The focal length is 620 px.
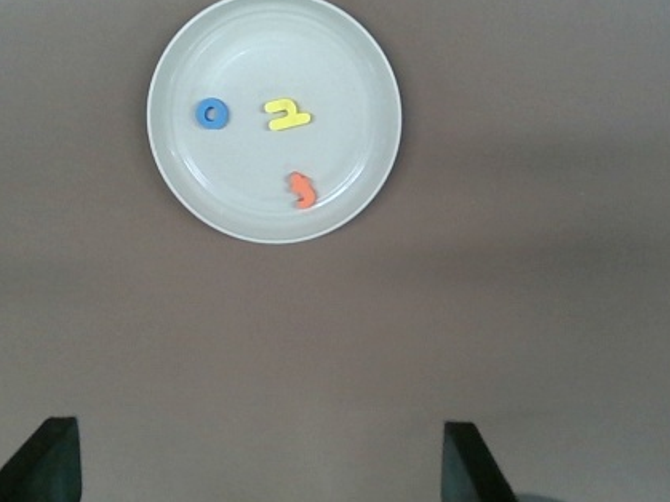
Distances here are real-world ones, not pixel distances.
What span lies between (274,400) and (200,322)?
0.345 feet

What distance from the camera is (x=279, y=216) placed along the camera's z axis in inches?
20.46

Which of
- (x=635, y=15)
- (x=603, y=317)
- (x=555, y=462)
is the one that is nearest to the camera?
(x=635, y=15)

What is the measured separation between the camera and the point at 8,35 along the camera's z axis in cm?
46.7

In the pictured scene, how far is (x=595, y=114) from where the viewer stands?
509mm

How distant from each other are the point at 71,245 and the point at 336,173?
0.788 ft

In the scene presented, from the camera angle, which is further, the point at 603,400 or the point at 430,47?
the point at 603,400

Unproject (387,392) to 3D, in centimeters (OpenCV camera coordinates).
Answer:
(4.9, 13.3, 59.6)

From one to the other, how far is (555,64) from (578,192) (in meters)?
0.111

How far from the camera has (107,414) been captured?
0.594 metres

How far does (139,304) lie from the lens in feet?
1.818

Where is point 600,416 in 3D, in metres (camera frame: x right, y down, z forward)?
(0.254, 0.158, 0.614)

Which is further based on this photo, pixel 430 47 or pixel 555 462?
pixel 555 462

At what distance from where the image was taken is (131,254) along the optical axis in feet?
1.763

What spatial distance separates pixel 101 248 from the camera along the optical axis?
1.751 ft

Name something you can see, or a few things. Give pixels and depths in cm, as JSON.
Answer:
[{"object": "beige plate", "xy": [274, 40], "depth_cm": 47.2}]

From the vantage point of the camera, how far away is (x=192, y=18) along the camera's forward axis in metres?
0.469

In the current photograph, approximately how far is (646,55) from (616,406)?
0.328m
